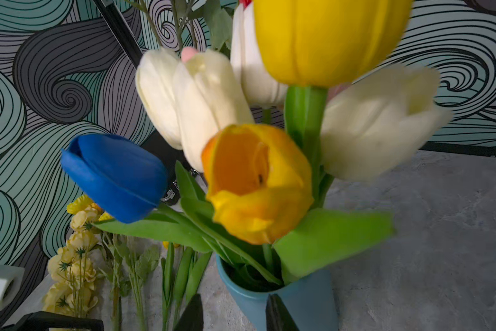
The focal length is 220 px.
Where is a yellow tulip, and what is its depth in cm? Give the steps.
Pixel: (326, 35)
Edge pixels: (257, 39), (399, 39)
Apparent size = 399 - 257 = 142 px
Actual size ≈ 3.3 cm
Distance = focal length · actual size / apparent size = 220 · 3.3 / 142 = 5.1 cm
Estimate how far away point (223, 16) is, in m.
0.210
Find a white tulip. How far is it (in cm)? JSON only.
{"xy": [383, 117], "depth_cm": 6.4}
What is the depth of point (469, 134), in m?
0.383
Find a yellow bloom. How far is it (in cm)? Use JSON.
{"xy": [72, 209], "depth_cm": 47.3}
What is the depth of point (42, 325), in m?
0.256
